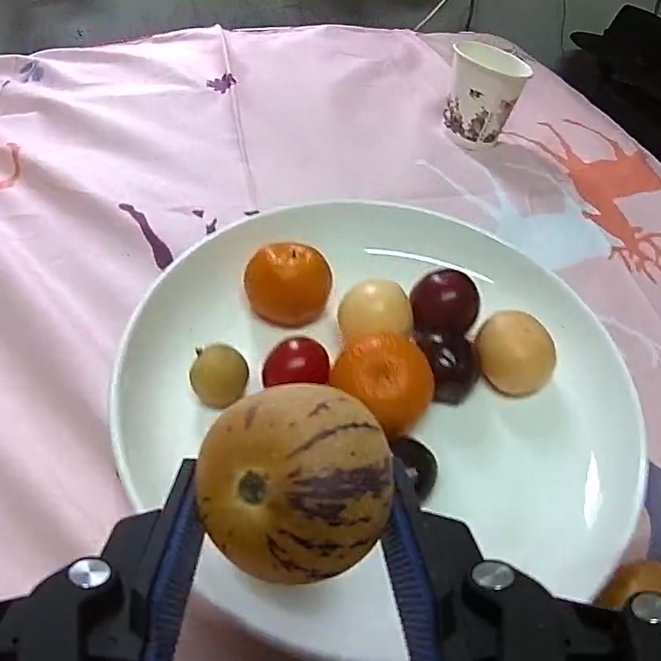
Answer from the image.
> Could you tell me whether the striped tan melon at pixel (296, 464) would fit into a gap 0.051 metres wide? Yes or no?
yes
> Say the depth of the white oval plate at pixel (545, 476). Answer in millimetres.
236 millimetres
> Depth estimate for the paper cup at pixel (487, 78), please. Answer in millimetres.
382 millimetres
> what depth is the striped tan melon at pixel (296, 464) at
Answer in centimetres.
9.5 centimetres
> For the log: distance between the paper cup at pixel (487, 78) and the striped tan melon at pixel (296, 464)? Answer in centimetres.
40.0 centimetres
